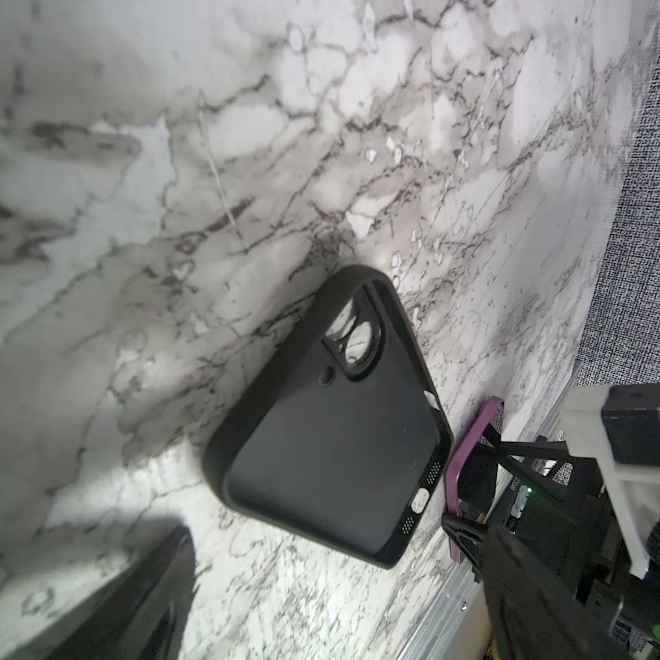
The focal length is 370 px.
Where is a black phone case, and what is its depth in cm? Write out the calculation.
Position in the image: (332, 441)
Edges: (290, 530), (400, 305)
Apparent size = sqrt((400 - 290)**2 + (530 - 305)**2) = 250 px
True size ~ 8.0 cm
Distance from the camera = focal length * true size / apparent size = 370 * 8.0 / 250 = 11.8 cm
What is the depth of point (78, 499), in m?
0.073
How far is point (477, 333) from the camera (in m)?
0.217
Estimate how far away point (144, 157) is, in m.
0.066
